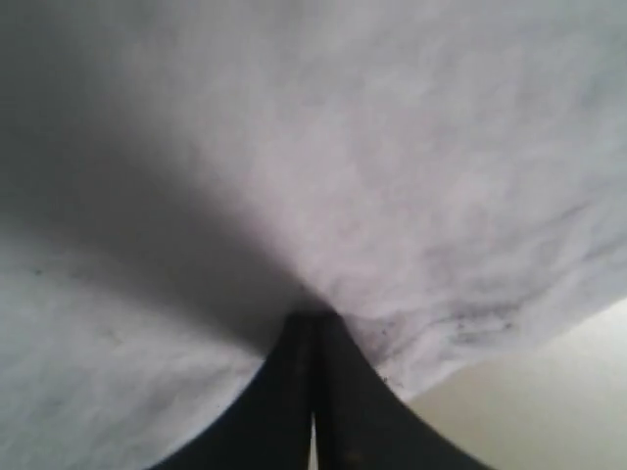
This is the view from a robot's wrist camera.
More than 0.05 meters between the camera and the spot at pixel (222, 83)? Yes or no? Yes
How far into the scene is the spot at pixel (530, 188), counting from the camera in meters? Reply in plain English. The camera is separated from the spot at pixel (530, 188) by 0.101 meters.
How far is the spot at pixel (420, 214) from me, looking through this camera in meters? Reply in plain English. The spot at pixel (420, 214) appears at a camera distance of 0.103 meters.
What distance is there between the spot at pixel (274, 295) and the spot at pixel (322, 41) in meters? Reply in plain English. The direct distance between the spot at pixel (274, 295) and the spot at pixel (322, 41) works out to 0.057 meters.
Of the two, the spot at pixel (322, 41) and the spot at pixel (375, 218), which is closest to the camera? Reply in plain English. Between the spot at pixel (322, 41) and the spot at pixel (375, 218), the lens is nearest to the spot at pixel (322, 41).
